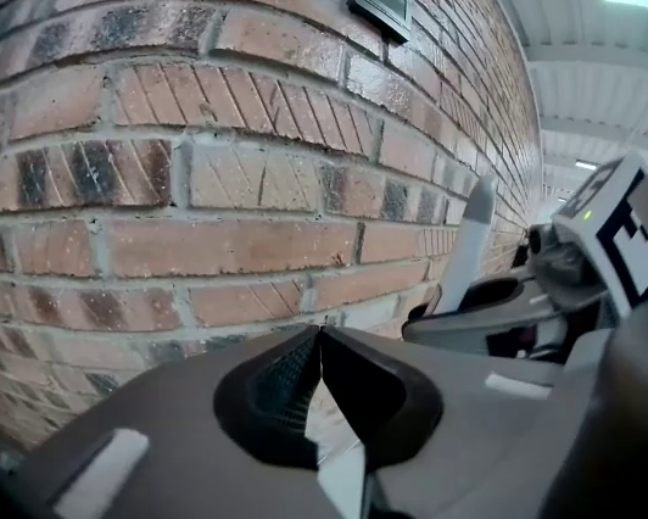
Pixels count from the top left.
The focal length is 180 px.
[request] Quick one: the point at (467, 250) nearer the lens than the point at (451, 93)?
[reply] yes
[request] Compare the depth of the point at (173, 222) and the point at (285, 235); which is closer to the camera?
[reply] point at (173, 222)
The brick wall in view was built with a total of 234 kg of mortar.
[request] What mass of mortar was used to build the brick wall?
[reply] The brick wall was built with 234 kg of mortar.
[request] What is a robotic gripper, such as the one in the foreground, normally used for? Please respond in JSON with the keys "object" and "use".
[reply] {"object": "robotic gripper", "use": "grasping and holding items"}
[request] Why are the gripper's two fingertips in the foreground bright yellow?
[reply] They are black, not yellow.
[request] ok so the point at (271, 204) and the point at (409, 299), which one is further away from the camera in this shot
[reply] point at (409, 299)
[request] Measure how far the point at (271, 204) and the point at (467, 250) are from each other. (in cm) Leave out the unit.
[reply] 15.4
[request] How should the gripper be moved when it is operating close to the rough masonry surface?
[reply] Slowly, avoiding scraping contact.
